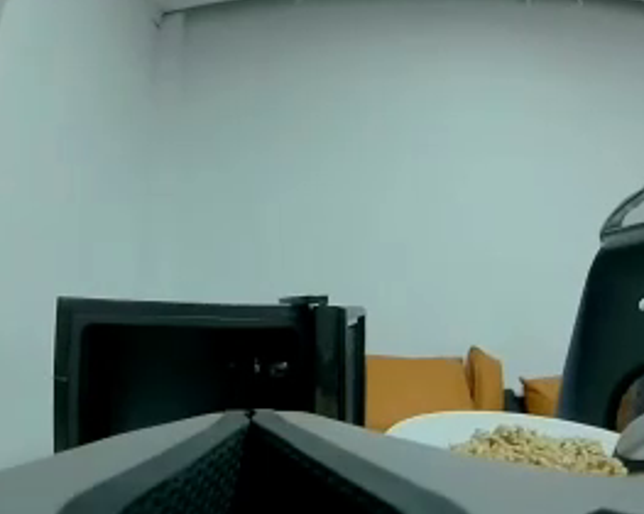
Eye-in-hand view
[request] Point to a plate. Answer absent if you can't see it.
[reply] <437, 427>
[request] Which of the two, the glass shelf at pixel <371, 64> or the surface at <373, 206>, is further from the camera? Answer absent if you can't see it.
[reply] absent
